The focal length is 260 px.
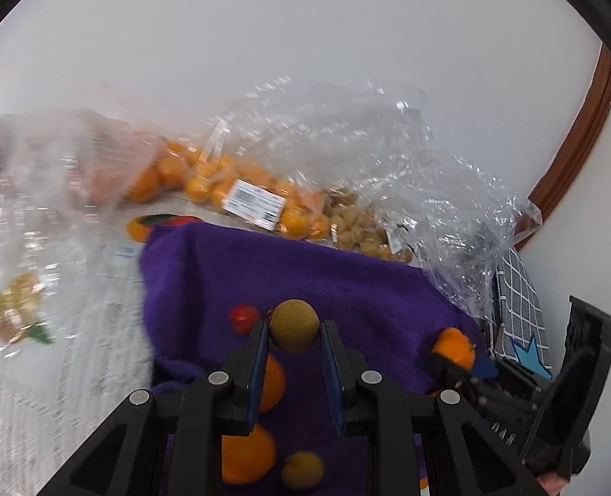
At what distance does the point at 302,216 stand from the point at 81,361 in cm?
24.6

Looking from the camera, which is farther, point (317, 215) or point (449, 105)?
point (449, 105)

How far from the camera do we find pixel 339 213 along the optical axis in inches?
12.37

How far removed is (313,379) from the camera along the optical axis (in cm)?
18.4

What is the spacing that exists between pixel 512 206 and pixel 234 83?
349 millimetres

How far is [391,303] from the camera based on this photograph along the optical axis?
0.901 ft

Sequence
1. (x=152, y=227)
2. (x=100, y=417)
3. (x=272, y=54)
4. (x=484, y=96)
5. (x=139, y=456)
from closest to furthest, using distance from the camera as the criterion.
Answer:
(x=139, y=456)
(x=100, y=417)
(x=152, y=227)
(x=272, y=54)
(x=484, y=96)

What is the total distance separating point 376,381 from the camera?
2.93 inches

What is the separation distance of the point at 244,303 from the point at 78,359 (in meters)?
0.14

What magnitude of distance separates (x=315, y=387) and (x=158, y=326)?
0.12 meters

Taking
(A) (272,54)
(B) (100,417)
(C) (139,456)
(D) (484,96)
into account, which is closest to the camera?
(C) (139,456)

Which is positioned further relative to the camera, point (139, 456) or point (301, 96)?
point (301, 96)

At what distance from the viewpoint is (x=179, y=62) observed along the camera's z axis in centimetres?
23.6

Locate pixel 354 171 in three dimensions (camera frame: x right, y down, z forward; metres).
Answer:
(0.062, -0.097, 0.317)

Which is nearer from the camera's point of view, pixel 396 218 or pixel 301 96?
pixel 301 96

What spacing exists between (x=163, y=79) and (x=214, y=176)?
0.16 meters

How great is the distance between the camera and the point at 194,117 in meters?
0.29

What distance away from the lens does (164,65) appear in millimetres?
232

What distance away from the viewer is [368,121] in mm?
299

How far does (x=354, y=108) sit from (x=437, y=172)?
0.417ft

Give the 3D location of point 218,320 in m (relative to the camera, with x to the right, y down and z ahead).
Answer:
(-0.066, 0.055, 0.187)

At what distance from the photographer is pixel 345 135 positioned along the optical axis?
30.2 cm

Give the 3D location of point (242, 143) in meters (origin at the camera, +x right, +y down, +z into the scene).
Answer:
(-0.069, -0.116, 0.269)
